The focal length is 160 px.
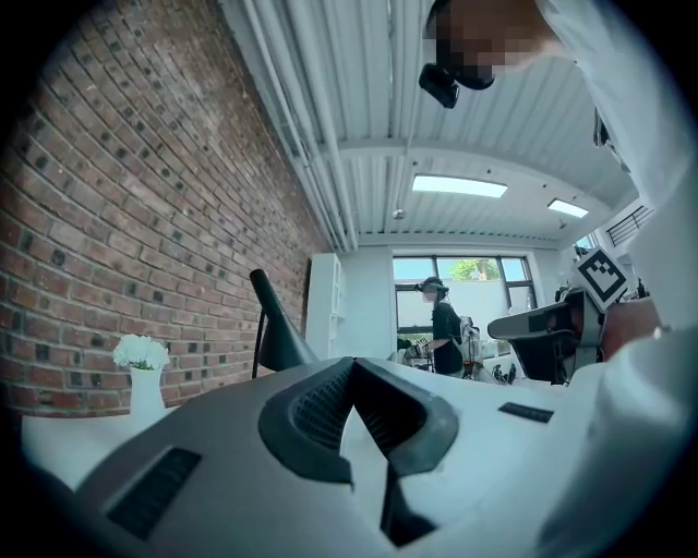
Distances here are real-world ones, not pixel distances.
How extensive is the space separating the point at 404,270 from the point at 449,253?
1069mm

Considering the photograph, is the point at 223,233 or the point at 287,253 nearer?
the point at 223,233

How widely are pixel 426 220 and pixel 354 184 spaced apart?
4.762 feet

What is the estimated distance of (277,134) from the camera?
1027 millimetres

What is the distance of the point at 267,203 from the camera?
1.03 meters

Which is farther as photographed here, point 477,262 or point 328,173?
point 477,262

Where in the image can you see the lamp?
[278, 331]

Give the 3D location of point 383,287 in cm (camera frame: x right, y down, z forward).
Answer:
(58.0, 18.3, 287.2)

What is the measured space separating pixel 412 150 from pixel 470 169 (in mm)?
927

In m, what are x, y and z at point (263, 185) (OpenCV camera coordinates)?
(-0.591, -0.620, 0.960)

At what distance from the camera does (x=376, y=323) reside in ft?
8.80

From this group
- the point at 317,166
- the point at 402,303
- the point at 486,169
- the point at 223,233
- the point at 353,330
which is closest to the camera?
the point at 223,233

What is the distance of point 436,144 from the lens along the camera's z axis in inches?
49.99

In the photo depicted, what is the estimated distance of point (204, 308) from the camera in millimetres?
572

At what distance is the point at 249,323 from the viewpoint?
0.87 meters

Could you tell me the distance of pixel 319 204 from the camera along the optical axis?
1.87m

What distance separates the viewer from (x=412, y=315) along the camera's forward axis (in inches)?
116.71

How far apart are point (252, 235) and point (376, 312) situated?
2.28 meters
